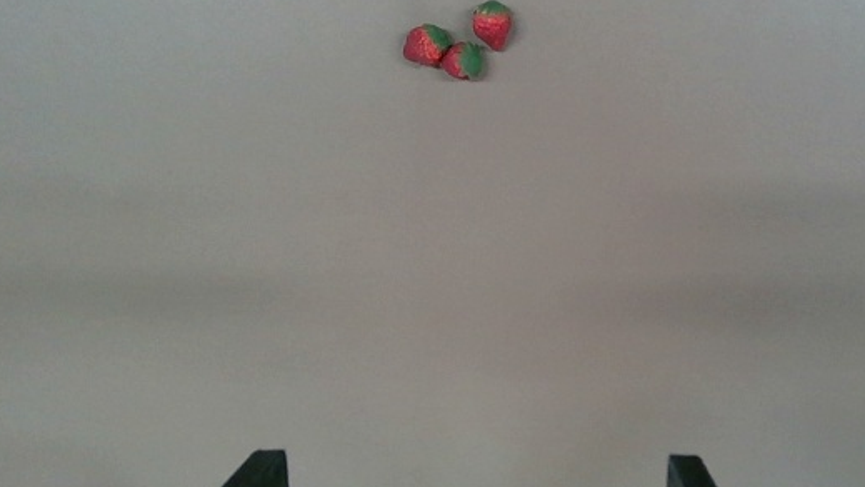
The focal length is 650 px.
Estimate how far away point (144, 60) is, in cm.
54.8
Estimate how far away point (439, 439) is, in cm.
65.6
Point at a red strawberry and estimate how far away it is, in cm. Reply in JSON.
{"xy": [494, 19], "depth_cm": 51.8}
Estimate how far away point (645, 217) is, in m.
0.589
